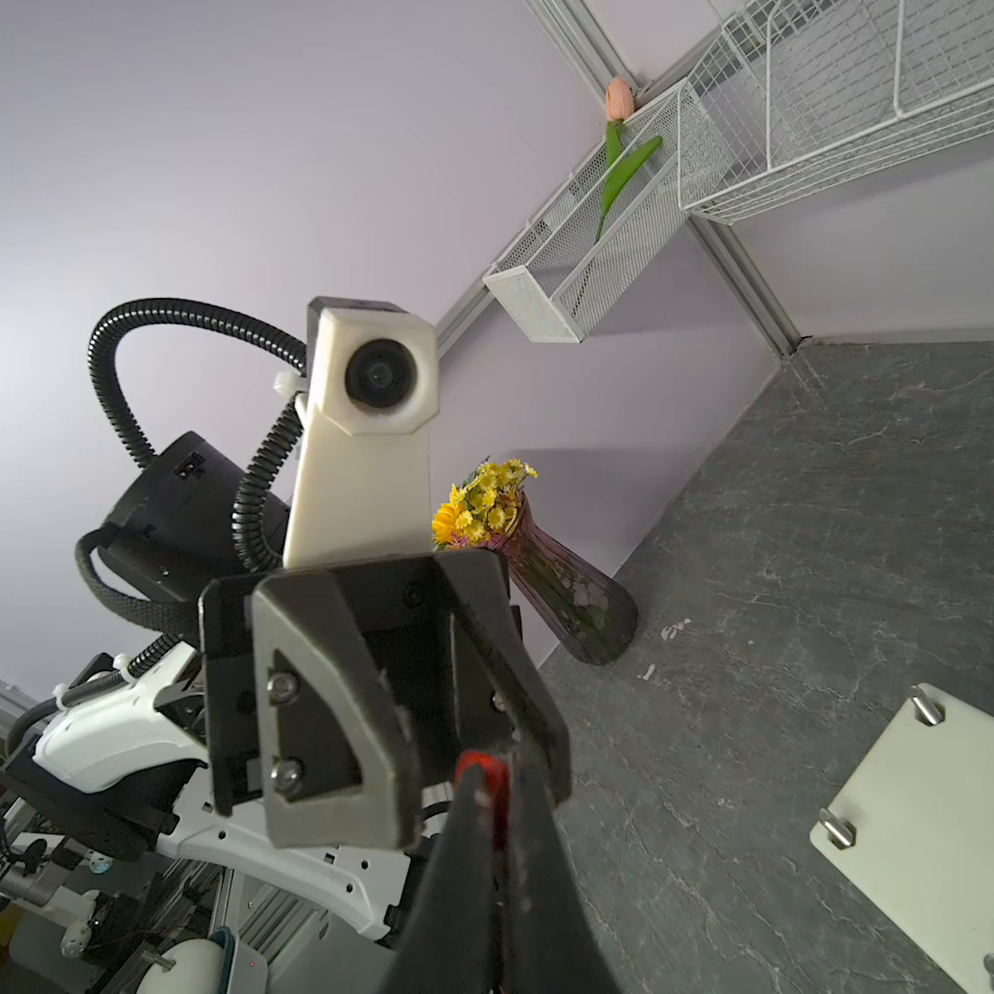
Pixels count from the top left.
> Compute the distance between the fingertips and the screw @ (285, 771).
~5.7 cm
